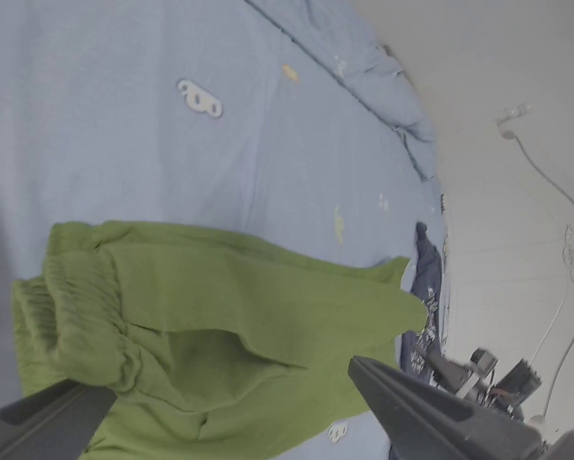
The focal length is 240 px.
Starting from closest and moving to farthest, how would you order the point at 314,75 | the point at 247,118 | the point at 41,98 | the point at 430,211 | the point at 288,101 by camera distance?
the point at 41,98
the point at 247,118
the point at 288,101
the point at 314,75
the point at 430,211

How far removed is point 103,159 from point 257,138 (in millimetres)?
160

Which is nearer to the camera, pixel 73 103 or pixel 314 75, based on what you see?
pixel 73 103

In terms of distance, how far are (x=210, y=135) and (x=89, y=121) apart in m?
0.107

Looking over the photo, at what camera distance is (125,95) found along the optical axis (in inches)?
6.05

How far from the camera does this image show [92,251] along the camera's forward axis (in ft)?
0.361

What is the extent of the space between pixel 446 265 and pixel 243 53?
107.8cm

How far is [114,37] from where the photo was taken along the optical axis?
150mm

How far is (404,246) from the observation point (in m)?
0.554

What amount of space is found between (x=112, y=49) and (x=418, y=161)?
0.868 meters

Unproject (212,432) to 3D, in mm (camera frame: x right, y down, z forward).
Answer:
(-47, 146, 133)

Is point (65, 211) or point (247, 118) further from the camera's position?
point (247, 118)

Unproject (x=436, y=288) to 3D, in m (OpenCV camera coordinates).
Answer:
(0.461, 0.167, 0.684)

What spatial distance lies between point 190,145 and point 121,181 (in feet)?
0.231

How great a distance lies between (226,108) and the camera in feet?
0.757

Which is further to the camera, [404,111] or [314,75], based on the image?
[404,111]

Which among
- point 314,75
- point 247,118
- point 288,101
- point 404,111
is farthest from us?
point 404,111

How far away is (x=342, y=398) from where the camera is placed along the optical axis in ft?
0.788

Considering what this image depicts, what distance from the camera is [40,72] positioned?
10.3 cm

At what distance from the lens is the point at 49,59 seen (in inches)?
4.21

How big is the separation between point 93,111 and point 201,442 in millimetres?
259

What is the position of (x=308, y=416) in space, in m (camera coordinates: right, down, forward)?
(0.029, 0.181, 0.201)

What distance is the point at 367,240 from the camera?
15.87 inches
